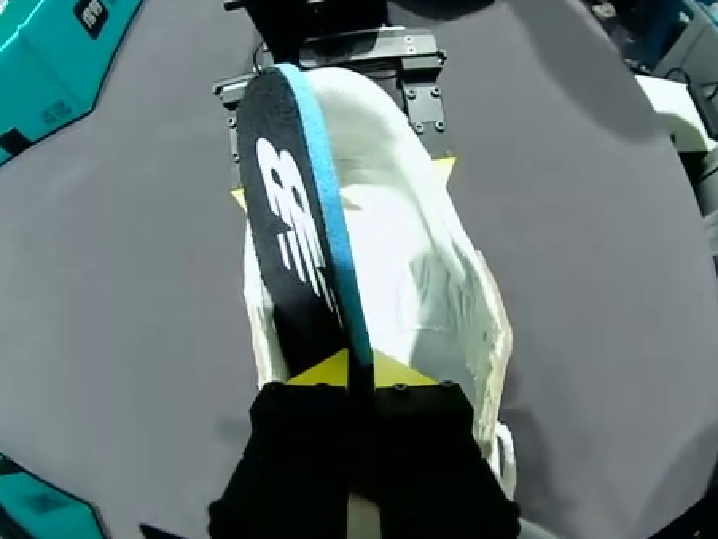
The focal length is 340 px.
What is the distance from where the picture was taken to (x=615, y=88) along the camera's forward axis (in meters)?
0.231

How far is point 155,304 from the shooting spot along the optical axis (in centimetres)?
21.1

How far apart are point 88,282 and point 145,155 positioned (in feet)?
0.395

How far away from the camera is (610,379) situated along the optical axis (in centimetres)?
18.3

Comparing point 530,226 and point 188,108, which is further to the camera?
point 188,108

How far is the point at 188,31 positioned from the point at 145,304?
29.4cm

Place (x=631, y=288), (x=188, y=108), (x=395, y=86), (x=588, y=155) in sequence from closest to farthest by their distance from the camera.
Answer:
(x=395, y=86) → (x=631, y=288) → (x=588, y=155) → (x=188, y=108)

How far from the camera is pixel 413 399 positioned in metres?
0.084

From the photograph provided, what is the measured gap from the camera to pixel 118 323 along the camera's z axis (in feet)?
0.685

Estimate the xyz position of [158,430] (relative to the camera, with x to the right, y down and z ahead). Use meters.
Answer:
(-0.145, 0.121, 0.193)

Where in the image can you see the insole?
[295, 221]

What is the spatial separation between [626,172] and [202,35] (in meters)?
0.435

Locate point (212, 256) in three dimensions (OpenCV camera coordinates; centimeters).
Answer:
(-10.0, -0.7, 21.6)

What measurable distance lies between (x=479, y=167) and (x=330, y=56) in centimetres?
12.9

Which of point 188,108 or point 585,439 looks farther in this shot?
point 188,108

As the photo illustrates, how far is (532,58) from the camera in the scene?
24.0 centimetres

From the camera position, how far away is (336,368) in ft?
0.329

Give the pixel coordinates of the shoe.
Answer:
(429, 271)

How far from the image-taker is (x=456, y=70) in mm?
238
